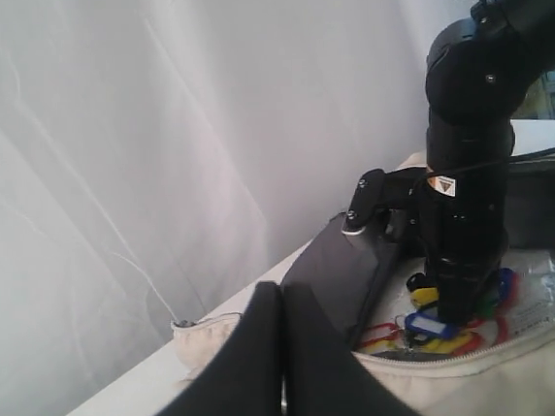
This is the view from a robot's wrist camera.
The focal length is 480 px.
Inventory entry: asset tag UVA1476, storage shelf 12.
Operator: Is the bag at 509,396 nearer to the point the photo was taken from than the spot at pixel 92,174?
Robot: yes
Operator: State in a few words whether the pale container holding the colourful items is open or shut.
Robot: open
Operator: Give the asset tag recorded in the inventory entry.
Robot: UVA1476
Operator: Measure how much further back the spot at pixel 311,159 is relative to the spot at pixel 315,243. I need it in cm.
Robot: about 26.7 cm
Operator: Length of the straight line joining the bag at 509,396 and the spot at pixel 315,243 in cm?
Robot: about 36.2 cm
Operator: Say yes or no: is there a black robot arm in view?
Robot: yes
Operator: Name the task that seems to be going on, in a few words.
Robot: handling items in an open bag
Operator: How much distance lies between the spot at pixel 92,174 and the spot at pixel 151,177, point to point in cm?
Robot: about 8.4 cm
